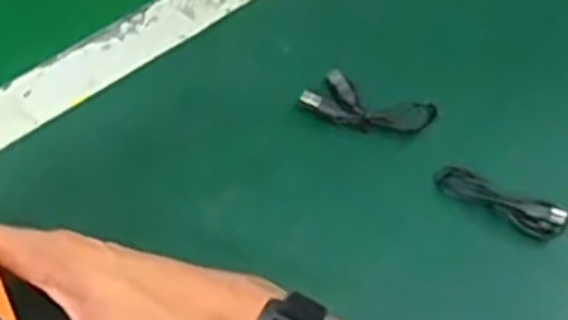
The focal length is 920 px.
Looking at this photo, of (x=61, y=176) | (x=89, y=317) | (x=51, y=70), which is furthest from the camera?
(x=51, y=70)

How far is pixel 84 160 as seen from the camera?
527 millimetres

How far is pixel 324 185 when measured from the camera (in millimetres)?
559

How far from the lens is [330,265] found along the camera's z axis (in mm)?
547

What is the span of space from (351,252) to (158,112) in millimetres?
142

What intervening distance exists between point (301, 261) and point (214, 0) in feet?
0.641

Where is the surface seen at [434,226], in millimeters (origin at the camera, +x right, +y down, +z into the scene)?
(89, 40, 556)

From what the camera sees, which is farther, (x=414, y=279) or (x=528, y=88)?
(x=528, y=88)

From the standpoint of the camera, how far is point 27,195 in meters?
0.513

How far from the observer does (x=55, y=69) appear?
57.7 cm

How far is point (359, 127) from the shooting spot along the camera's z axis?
576 millimetres

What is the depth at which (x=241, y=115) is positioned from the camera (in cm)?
56.2

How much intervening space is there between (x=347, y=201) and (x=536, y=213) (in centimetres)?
10.8

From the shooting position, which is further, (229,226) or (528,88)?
(528,88)

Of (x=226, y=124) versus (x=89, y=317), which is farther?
(x=226, y=124)

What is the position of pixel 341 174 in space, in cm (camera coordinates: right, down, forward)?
(3.4, 0.9, 56.3)

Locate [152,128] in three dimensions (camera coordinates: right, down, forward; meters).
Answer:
(-0.078, -0.019, 0.544)

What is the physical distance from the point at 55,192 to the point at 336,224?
167 mm

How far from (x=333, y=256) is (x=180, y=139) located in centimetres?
11.5

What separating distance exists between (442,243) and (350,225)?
55 mm

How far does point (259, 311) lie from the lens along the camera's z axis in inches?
17.69

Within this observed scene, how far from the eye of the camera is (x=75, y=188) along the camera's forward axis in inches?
20.57

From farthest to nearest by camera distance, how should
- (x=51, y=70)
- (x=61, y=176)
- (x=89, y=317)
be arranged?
1. (x=51, y=70)
2. (x=61, y=176)
3. (x=89, y=317)
